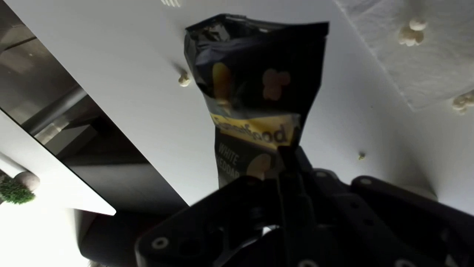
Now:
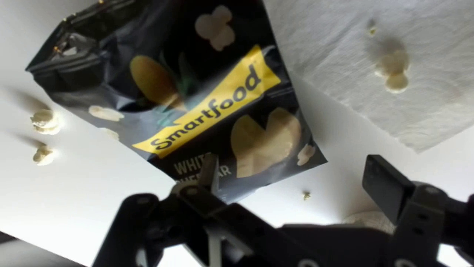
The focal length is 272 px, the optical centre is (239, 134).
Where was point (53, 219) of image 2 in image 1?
[165, 135]
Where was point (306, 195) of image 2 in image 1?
[361, 157]
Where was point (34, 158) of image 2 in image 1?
[179, 80]
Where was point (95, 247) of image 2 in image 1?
[183, 168]
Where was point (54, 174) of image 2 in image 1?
[183, 97]
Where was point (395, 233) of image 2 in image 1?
on the gripper
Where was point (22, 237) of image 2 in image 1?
[138, 147]
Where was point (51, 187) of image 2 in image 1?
[176, 108]
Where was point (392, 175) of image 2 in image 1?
on the gripper
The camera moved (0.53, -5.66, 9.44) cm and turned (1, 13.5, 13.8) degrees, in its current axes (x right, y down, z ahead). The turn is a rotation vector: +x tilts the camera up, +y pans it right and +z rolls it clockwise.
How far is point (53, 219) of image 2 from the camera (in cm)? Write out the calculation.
Match in image 1: (165, 135)
Lens distortion: small
Without the rotation = (165, 135) rotated by (-1, -13.5, -13.8) degrees = (94, 168)
Disparity in y = 168 - 219 = -51 px
Pixels from centre = 168 - 134 = 34 px
Depth = (focal length × move down - pixels from centre × move ahead) / disparity = (272 × (-5.66) - 34 × 9.44) / (-51) = (-1539.52 - 320.96) / (-51) = -1860.48 / (-51) = 36.5 cm
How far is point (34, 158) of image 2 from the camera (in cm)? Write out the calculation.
Match in image 1: (179, 80)
Lens distortion: small
Without the rotation = (179, 80) rotated by (-1, -13.5, -13.8) degrees = (96, 106)
Disparity in x = 96 - 34 = 62 px
Pixels from centre = 96 - 239 = -143 px
Depth = (focal length × move right - pixels from centre × move ahead) / disparity = (272 × 0.53 - (-143) × 9.44) / 62 = (144.16 - (-1349.92)) / 62 = 1494.08 / 62 = 24.1 cm
